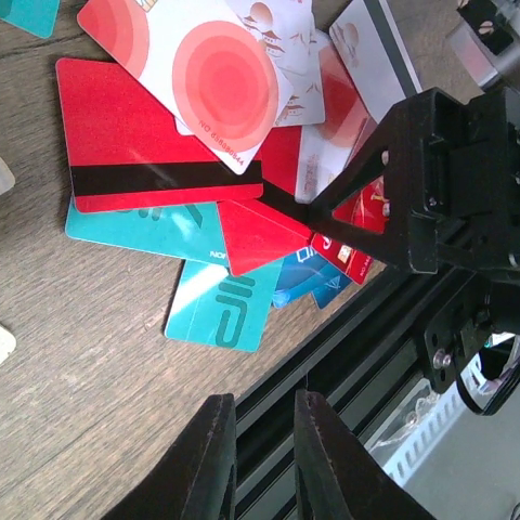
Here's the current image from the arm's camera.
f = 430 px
Q1. If the red circle at (221, 81) and the black rail at (345, 356) were swept leftward together in the camera's view, which of the red circle at (221, 81) or the black rail at (345, 356) would be at the back, liable to be bumped from behind?
A1. the black rail

Q2. Suppose the black rail at (345, 356) got nudged directly toward the red circle at (221, 81). Would it move to the right or left in the image?
A2. left

Q3. Would a stick that only spans the distance from the camera to the black rail at (345, 356) be long enough to touch the red circle at (221, 81) from the camera?
A3. yes

Q4. If the only one of the red circle at (221, 81) and the black rail at (345, 356) left unmoved is the one nearest the lens, is the black rail at (345, 356) left unmoved?
A4. no

